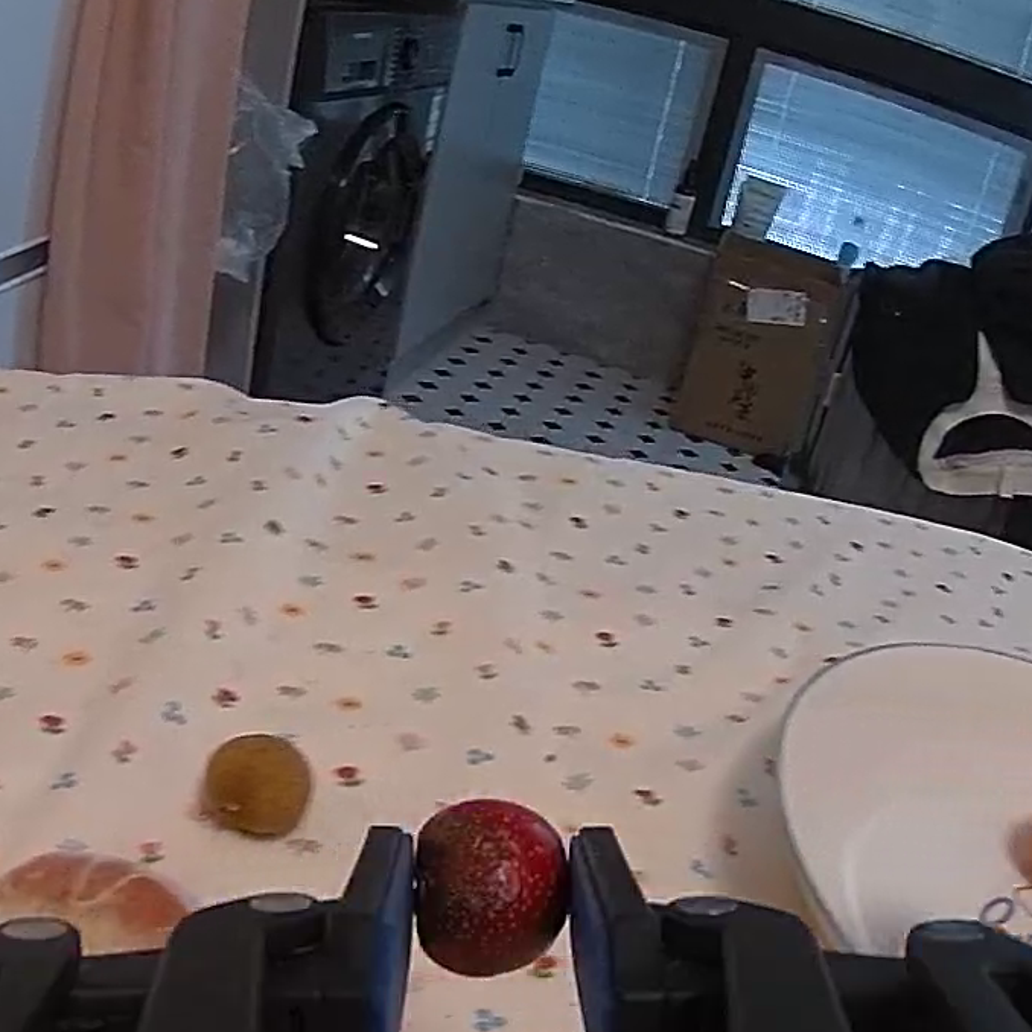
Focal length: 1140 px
The true width of the brownish-green round fruit located at 259,781 is 1.1 inches.
In camera coordinates, the brownish-green round fruit located at 259,781 has a depth of 10.9 inches.
From the round white plate located at 918,754 to the brownish-green round fruit located at 259,781 it is 8.2 inches.
Weighing the small dark red round fruit located at 487,857 against the round white plate for camera distance, the nearer is the small dark red round fruit.
